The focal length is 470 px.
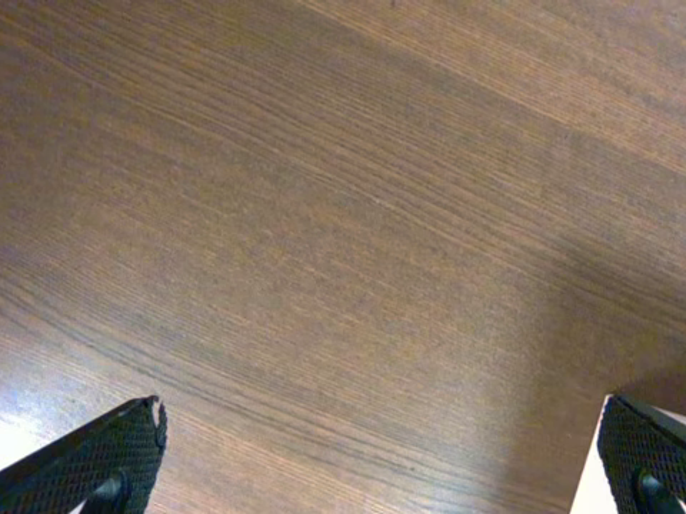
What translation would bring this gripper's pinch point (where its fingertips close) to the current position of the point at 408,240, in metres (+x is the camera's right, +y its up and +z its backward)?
(0.036, 0.045, -0.214)

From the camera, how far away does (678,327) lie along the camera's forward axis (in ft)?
0.96

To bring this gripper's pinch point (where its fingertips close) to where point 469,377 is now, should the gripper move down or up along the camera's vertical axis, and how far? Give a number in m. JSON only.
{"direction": "down", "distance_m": 0.047}

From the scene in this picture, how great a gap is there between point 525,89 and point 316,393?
0.25 m

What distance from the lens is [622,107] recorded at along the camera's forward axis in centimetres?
29.9

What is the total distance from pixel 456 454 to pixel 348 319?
11.6 cm

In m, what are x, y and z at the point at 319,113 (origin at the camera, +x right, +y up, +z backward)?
(-0.015, 0.097, -0.316)

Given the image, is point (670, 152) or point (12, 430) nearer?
point (670, 152)

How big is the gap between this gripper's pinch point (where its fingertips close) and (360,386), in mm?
220

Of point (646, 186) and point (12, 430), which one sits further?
point (12, 430)

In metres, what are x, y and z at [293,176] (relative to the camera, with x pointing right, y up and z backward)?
(-0.032, 0.054, -0.316)

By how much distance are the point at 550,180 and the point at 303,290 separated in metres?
0.18

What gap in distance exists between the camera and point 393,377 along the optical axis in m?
0.31

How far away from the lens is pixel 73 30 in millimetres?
331

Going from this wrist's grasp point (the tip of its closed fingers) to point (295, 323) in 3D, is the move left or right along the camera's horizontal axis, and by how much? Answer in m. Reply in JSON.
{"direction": "left", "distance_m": 0.039}

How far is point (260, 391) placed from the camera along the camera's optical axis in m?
0.31

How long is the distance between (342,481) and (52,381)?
0.20 metres

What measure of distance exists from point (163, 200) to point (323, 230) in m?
0.11

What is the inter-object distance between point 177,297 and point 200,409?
7.6 cm

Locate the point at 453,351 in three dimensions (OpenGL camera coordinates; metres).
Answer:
(0.074, -0.063, -0.304)

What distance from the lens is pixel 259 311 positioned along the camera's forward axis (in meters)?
0.32

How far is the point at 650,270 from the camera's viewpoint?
0.965ft

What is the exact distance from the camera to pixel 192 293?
31.9 cm

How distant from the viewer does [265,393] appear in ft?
1.03
